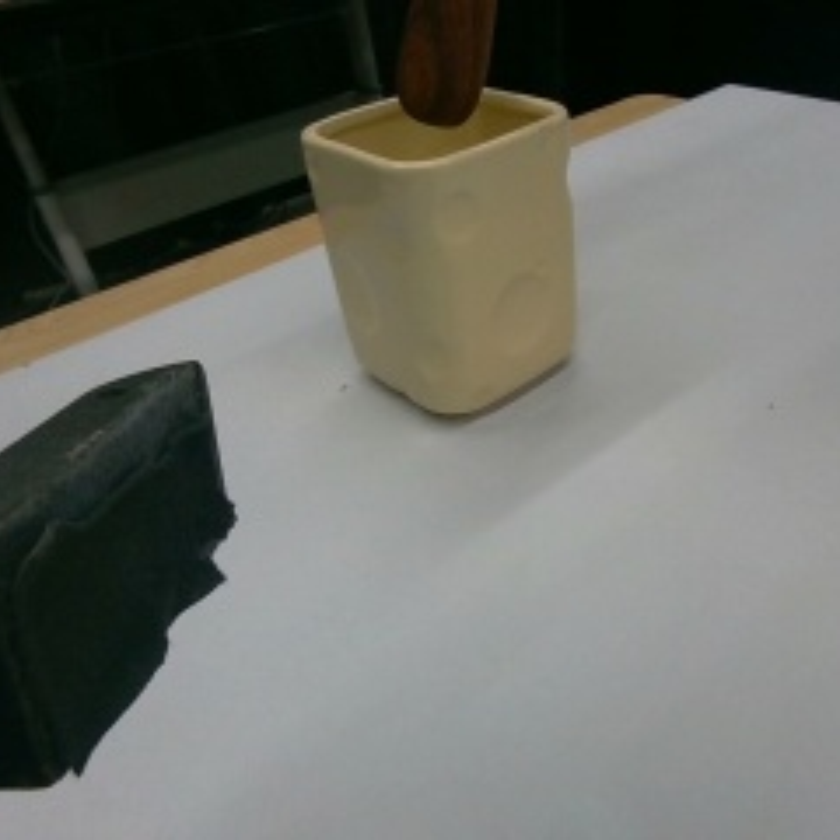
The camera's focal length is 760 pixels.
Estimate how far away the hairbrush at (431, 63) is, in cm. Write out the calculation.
Real span ≈ 3.3 cm
Endpoints: (400, 63), (488, 63)
Span in the image = 488 - 400 = 88 px
Distance = focal length * real span / span in the image = 760 * 3.3 / 88 = 28.5 cm
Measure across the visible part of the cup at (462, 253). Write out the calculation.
Real span ≈ 9.7 cm
Endpoints: (331, 266), (571, 243)
Span in the image = sqrt((571 - 331)^2 + (266 - 243)^2) = 241 px
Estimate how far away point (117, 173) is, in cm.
155.6
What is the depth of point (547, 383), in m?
0.337
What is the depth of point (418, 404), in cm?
31.7
